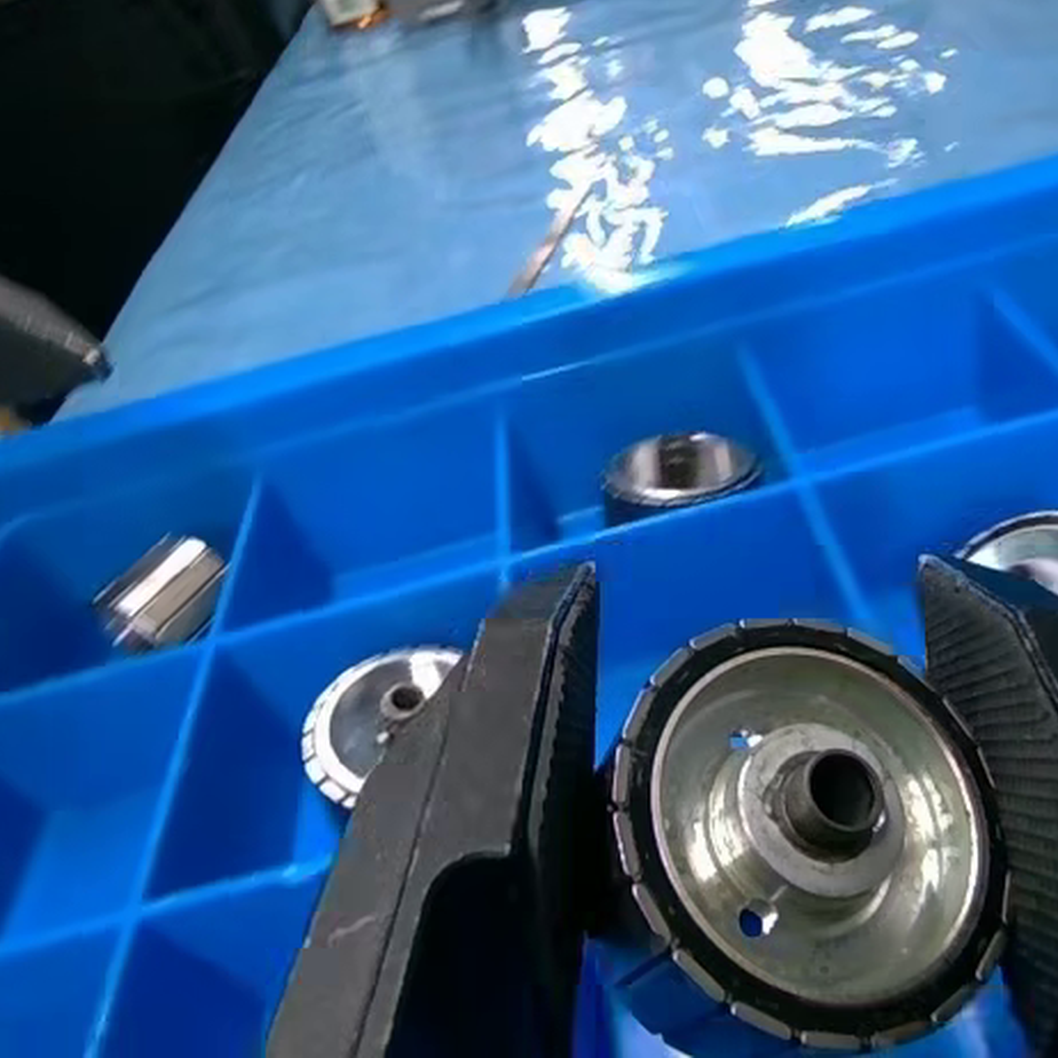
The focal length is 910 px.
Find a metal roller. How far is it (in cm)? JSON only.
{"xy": [809, 846], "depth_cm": 7.2}
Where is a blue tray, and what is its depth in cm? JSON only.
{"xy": [905, 349], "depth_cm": 19.2}
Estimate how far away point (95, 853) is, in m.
0.17
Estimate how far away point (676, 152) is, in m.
0.40
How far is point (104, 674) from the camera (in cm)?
16.2
